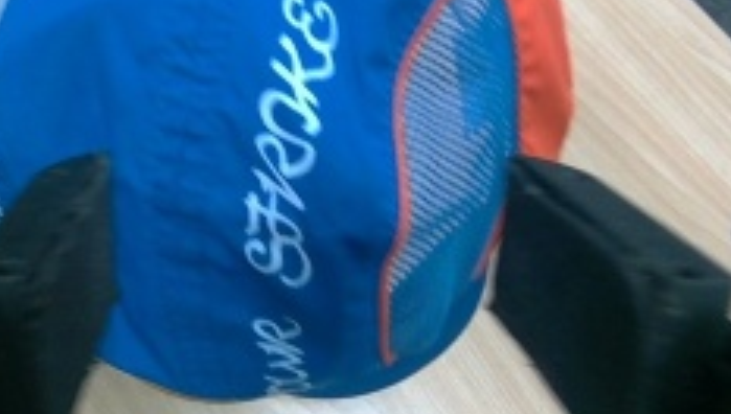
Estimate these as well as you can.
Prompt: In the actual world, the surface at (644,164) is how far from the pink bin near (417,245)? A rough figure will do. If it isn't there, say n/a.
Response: n/a

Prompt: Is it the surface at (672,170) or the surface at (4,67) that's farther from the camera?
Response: the surface at (672,170)

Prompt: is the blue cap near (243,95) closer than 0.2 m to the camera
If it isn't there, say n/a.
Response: yes

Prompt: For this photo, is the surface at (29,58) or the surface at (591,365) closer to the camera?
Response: the surface at (591,365)

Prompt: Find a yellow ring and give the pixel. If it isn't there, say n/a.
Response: n/a

